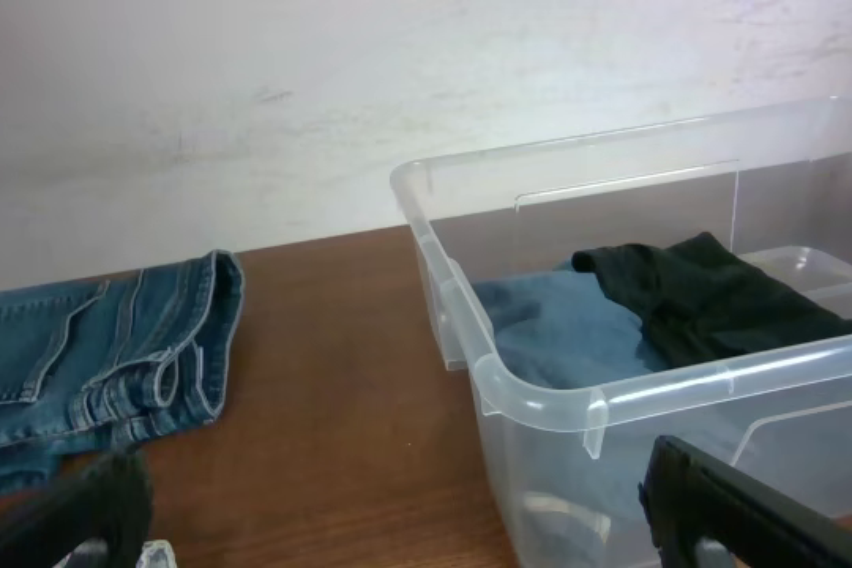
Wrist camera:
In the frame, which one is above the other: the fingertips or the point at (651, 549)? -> the fingertips
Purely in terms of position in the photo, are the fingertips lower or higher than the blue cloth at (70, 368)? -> lower
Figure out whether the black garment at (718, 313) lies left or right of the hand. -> right
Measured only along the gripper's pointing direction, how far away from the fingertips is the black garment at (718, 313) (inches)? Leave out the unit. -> 8
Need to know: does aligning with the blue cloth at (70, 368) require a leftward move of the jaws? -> yes
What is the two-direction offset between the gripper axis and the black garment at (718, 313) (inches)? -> right by 8, down by 3
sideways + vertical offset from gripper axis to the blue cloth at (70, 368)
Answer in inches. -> left by 9, down by 6
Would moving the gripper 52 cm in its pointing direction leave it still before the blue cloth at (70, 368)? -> no
